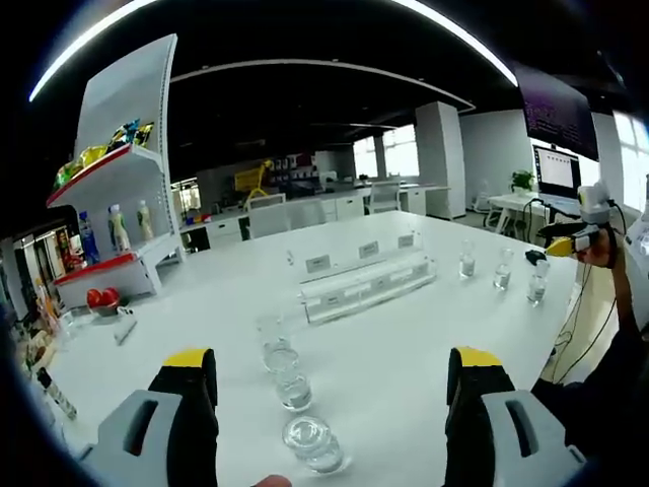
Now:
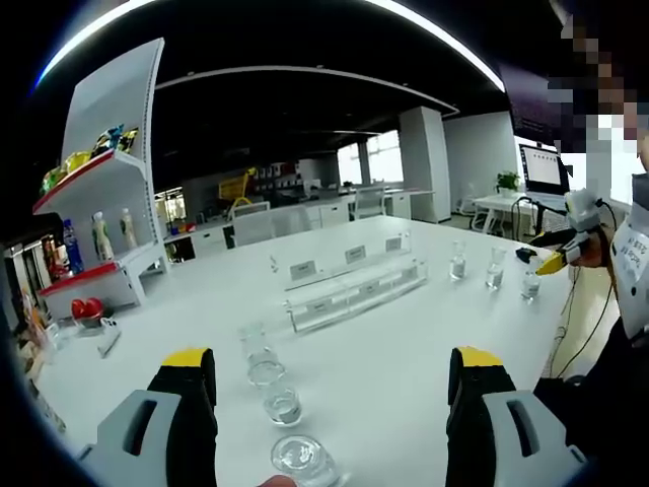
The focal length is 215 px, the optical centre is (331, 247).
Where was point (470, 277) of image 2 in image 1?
[478, 276]
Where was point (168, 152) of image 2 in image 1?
[183, 144]
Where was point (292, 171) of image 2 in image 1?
[308, 163]
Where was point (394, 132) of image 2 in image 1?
[411, 126]
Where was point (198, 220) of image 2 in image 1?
[213, 211]
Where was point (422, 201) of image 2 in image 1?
[437, 197]
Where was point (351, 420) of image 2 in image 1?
[357, 407]
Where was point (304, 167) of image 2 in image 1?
[320, 159]
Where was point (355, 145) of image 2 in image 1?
[371, 138]
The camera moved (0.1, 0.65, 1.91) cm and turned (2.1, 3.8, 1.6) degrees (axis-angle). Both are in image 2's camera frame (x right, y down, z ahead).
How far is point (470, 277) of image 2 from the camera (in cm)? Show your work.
In image 1: (478, 276)
Lens distortion: too large to triangulate
Estimated depth ≈ 47.3 cm
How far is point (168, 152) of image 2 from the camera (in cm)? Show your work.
In image 1: (183, 144)
Lens distortion: too large to triangulate
Estimated depth ≈ 371.4 cm
